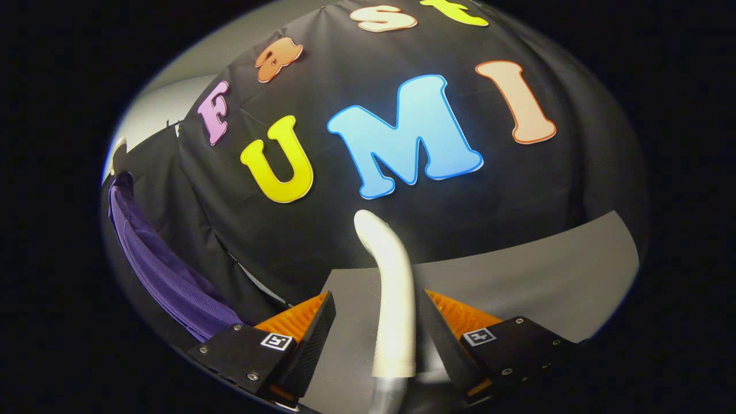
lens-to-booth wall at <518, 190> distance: 38.8 cm
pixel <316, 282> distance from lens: 81.4 cm
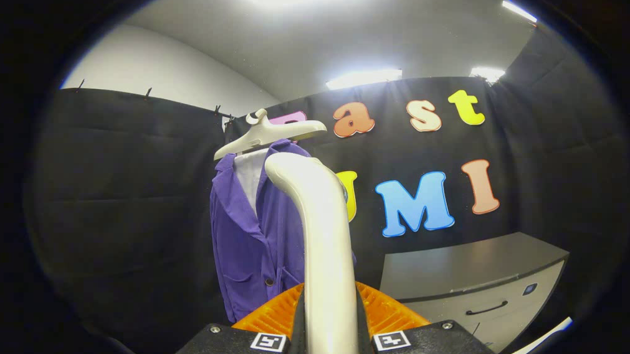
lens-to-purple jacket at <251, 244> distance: 46.1 cm
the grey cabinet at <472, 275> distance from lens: 31.2 cm
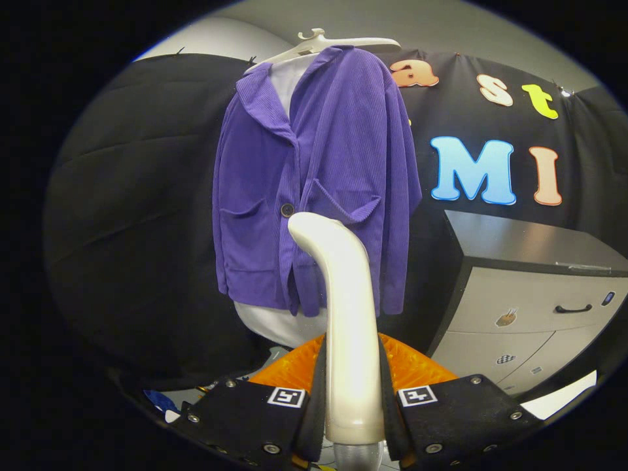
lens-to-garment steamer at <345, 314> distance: 11.3 cm
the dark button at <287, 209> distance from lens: 31.7 cm
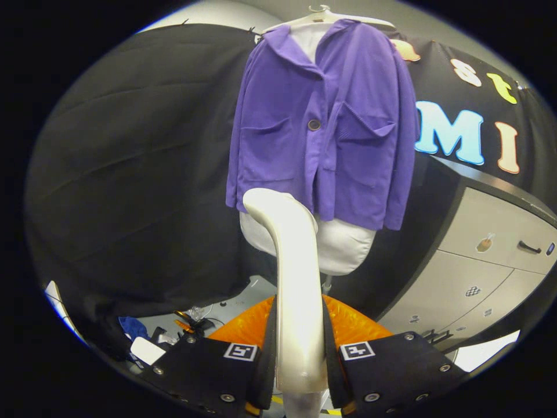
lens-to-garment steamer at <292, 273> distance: 11.5 cm
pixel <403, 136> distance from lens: 25.0 cm
